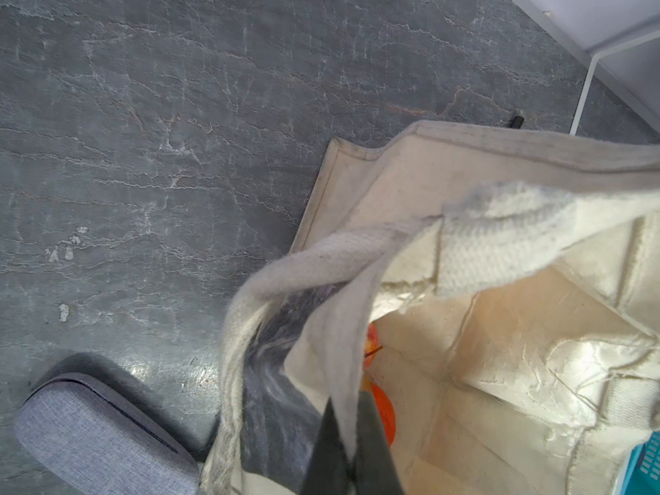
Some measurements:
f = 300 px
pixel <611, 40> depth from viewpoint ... 16.6 inches.
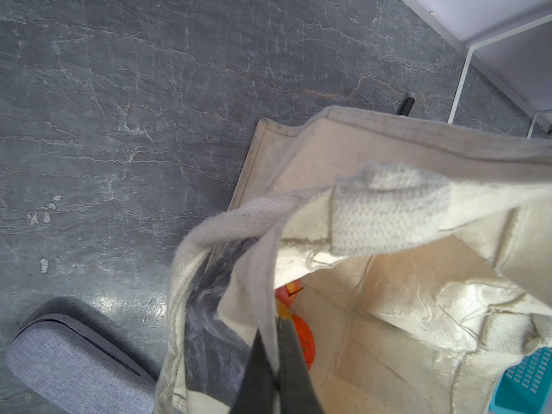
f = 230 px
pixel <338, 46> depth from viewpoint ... 13.4 inches.
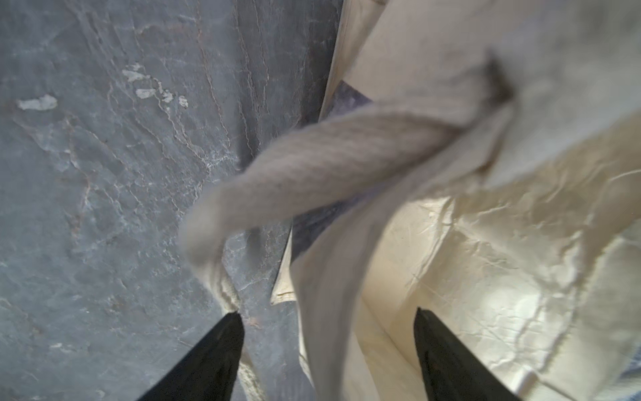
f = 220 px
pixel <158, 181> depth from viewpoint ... 6.7 inches.
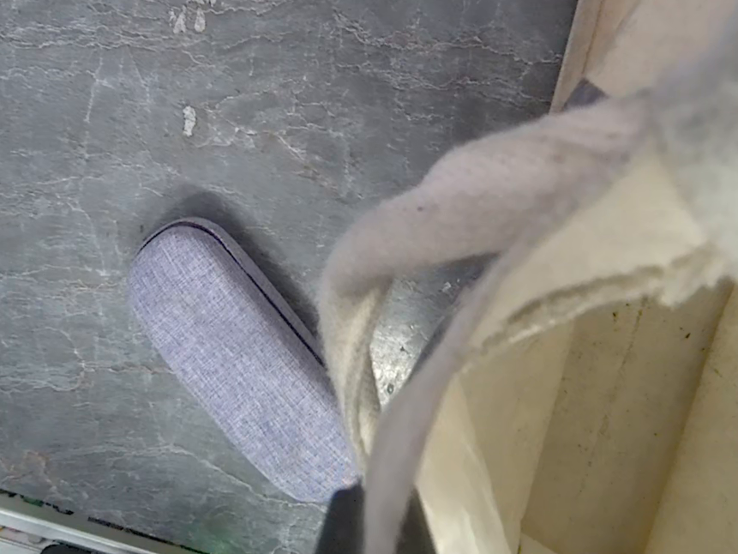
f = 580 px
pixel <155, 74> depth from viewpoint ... 11.3 inches.
